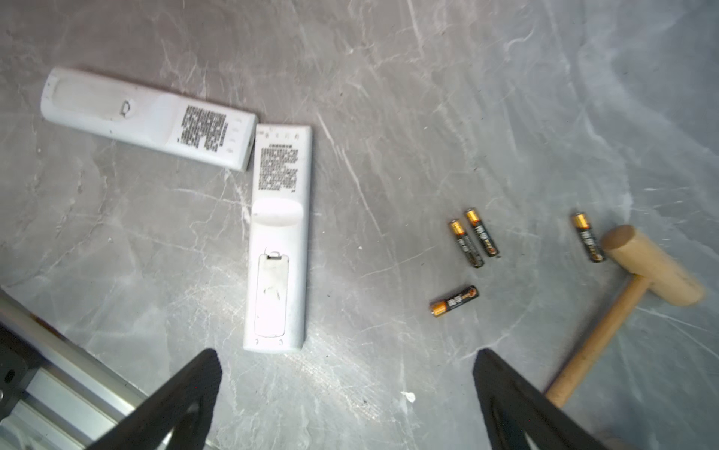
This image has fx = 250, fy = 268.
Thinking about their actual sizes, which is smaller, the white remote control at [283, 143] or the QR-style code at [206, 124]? The QR-style code.
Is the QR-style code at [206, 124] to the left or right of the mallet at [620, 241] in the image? Left.
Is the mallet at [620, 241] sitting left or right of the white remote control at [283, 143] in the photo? Right.
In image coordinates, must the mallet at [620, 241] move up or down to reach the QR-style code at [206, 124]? Up.
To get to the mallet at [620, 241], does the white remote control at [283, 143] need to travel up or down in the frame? Down.
